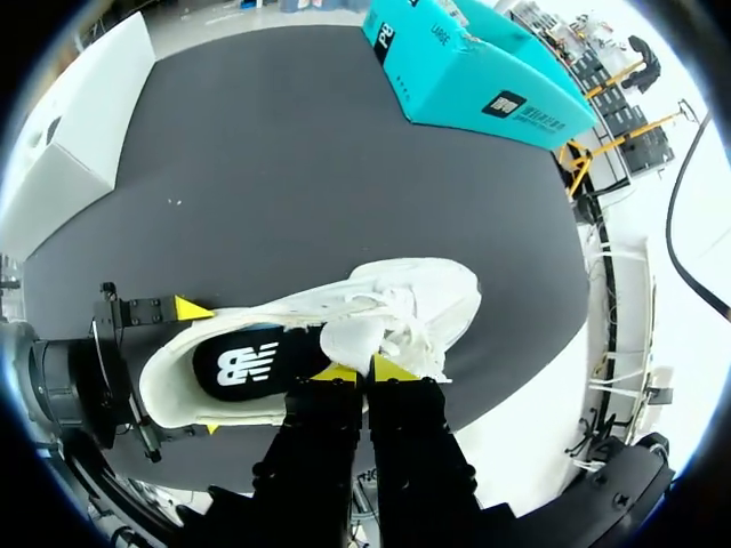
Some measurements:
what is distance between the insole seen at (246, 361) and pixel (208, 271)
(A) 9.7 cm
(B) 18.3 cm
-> A
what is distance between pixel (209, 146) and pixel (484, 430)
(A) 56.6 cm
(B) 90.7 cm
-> A
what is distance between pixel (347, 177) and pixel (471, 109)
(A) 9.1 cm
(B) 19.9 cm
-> B
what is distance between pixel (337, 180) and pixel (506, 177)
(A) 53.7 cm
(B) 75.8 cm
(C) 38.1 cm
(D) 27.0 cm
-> D
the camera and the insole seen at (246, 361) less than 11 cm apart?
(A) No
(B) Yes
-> A
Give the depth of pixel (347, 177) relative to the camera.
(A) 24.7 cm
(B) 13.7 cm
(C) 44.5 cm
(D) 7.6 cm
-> A
